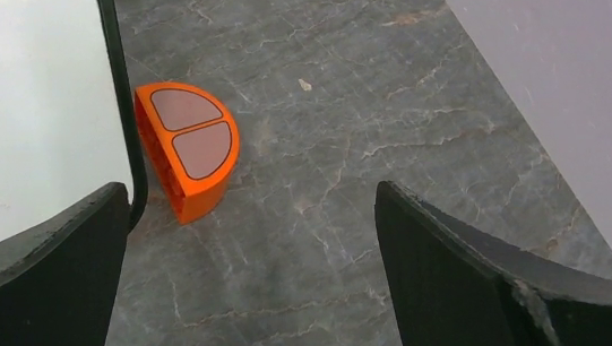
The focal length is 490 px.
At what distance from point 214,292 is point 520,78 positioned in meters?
0.278

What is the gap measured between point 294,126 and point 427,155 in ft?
0.272

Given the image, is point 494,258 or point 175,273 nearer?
point 494,258

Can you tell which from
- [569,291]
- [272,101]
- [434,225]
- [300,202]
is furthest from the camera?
[272,101]

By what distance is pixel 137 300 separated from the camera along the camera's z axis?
0.691 ft

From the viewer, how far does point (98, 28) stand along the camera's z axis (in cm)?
16.4

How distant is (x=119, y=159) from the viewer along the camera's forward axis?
7.15 inches

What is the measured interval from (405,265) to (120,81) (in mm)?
118

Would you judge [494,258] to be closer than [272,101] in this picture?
Yes

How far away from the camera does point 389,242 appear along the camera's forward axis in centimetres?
14.2

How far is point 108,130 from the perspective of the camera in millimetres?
176

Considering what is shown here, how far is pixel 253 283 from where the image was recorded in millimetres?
230

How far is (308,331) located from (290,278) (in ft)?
0.082

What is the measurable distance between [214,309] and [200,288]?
1.1 cm

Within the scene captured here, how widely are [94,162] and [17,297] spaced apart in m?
0.108

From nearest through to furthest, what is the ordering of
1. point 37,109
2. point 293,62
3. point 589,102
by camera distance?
point 37,109 < point 293,62 < point 589,102

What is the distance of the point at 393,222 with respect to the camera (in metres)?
0.137

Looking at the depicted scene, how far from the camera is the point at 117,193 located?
0.131 metres

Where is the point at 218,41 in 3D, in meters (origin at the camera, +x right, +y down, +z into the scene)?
(-0.055, -0.083, 0.300)

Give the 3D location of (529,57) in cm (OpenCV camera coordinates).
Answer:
(16.1, -8.4, 36.3)

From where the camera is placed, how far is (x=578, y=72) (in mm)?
336

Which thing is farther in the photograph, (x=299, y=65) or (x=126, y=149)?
(x=299, y=65)

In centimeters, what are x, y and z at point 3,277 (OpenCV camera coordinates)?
(-4.9, 1.7, 7.6)
